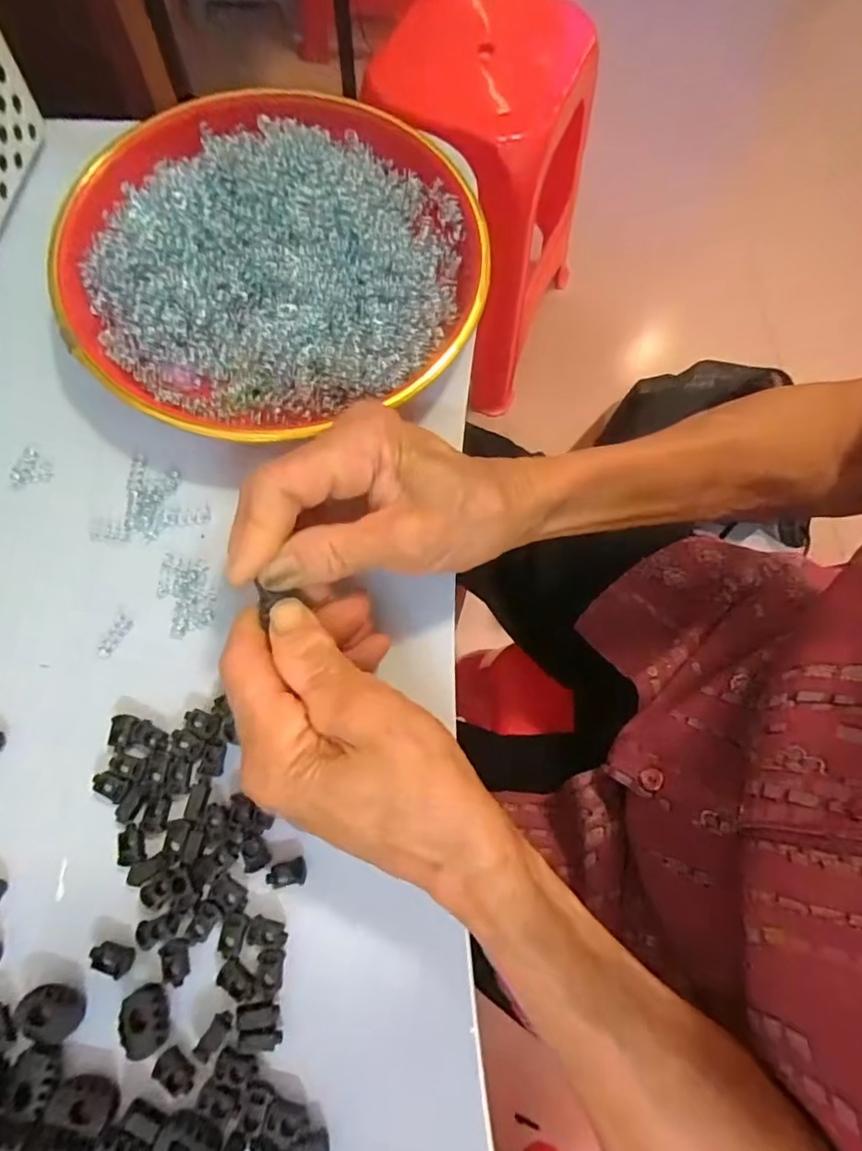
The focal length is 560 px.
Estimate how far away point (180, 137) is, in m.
0.273
